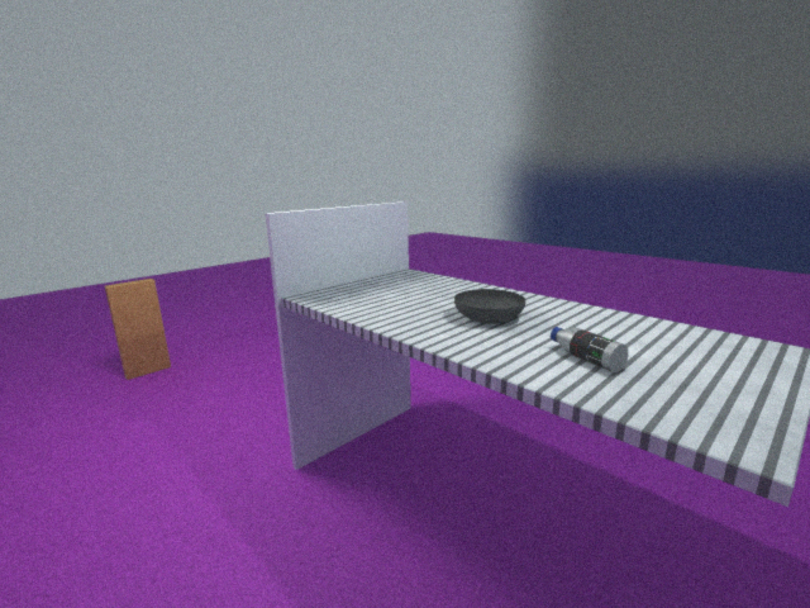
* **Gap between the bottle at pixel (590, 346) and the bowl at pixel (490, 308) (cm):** 12.5
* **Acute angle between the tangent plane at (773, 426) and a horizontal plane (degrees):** 0
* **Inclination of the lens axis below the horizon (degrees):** 17
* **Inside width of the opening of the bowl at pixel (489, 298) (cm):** 16.8
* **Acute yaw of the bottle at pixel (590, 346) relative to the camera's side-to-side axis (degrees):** 60
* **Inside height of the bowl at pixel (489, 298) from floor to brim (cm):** 4.7
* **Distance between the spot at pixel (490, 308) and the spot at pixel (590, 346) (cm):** 35.8
